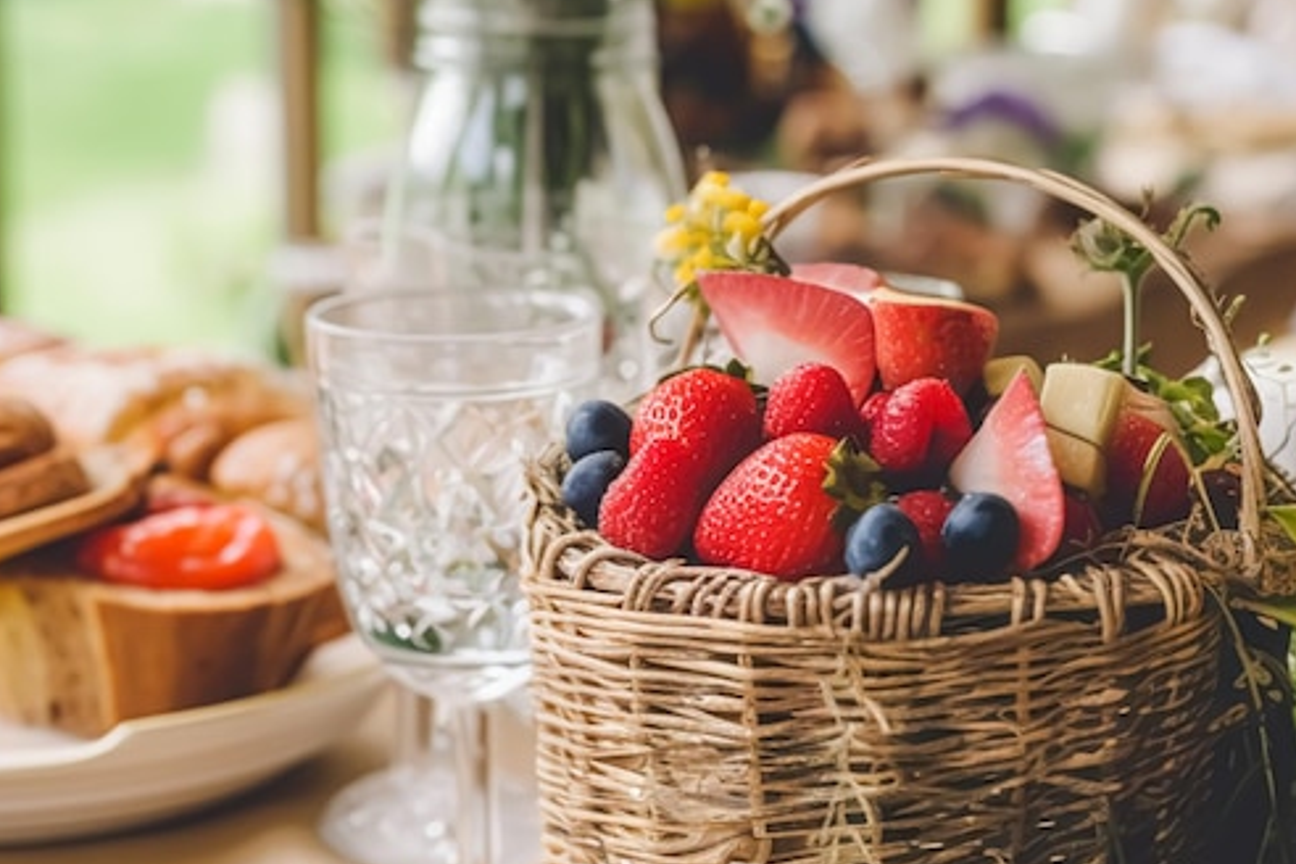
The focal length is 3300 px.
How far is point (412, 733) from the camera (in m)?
0.91
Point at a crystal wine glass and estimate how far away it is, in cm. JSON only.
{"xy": [449, 517], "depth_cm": 83.0}
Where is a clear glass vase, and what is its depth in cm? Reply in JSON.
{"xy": [549, 154], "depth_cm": 105.7}
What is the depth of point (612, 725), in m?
0.70
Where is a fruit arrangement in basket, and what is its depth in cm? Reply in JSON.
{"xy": [878, 430], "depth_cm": 71.4}
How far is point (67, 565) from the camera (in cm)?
90.4
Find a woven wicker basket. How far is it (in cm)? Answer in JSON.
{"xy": [865, 754], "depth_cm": 67.5}
